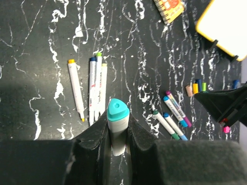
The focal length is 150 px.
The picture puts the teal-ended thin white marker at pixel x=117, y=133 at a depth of 107mm.
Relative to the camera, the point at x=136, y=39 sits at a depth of 336mm.
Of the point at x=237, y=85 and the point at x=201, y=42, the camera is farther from the point at x=237, y=85.
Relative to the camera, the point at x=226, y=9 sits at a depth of 400mm.
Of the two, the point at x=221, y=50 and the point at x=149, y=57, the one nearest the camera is the point at x=149, y=57.
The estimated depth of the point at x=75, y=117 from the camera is 274mm.
